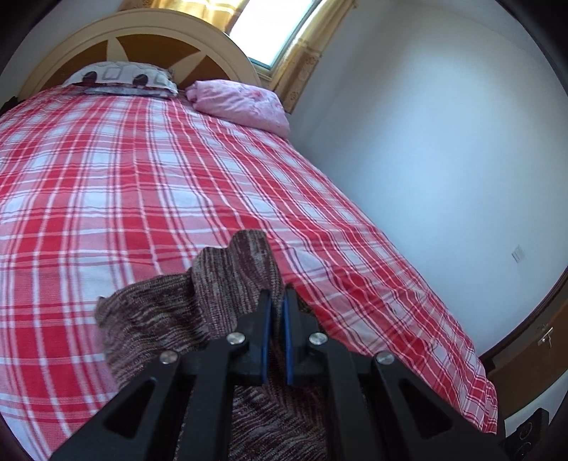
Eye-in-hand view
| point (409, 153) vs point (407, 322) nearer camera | point (407, 322) |
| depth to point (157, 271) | 22.8 cm |
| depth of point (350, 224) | 62.9 cm |
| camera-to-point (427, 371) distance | 28.6 cm |
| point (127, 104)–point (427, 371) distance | 122.7 cm |
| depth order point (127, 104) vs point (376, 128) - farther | point (376, 128) |
